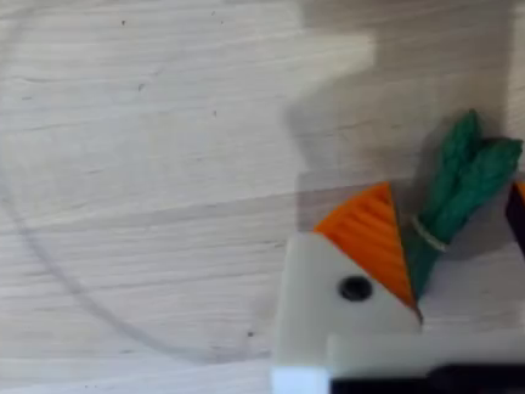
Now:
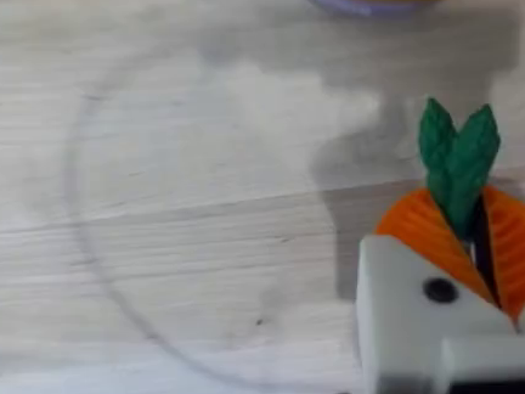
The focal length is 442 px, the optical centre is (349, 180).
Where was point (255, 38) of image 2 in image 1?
[235, 1]
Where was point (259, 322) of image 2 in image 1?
[250, 334]
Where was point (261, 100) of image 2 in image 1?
[246, 81]
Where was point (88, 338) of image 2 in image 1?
[53, 355]
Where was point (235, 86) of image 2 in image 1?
[211, 64]
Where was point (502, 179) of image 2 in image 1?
out of view
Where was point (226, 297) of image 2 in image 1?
[212, 309]
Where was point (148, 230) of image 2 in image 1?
[115, 236]
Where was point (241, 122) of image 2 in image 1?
[221, 108]
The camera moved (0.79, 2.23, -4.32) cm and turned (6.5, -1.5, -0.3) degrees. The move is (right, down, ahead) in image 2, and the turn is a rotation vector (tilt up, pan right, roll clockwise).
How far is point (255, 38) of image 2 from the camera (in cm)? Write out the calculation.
Same point in image 1: (235, 1)
Lens distortion: small
Without the rotation = (235, 1) rotated by (-6.5, 1.5, 0.3) degrees = (252, 57)
Disparity in y = 57 - 38 = 19 px
Pixels from centre = 57 - 180 = -123 px
Depth = (focal length × move down - pixels from centre × move ahead) / disparity = (442 × 2.23 - (-123) × (-4.32)) / 19 = (985.66 - 531.36) / 19 = 454.3 / 19 = 23.9 cm
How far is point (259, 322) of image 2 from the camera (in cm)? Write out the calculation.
Same point in image 1: (250, 334)
Lens distortion: small
Without the rotation = (250, 334) rotated by (-6.5, 1.5, 0.3) degrees = (257, 391)
Disparity in y = 391 - 322 = 69 px
Pixels from centre = 391 - 180 = 211 px
Depth = (focal length × move down - pixels from centre × move ahead) / disparity = (442 × 2.23 - 211 × (-4.32)) / 69 = (985.66 - (-911.52)) / 69 = 1897.18 / 69 = 27.5 cm
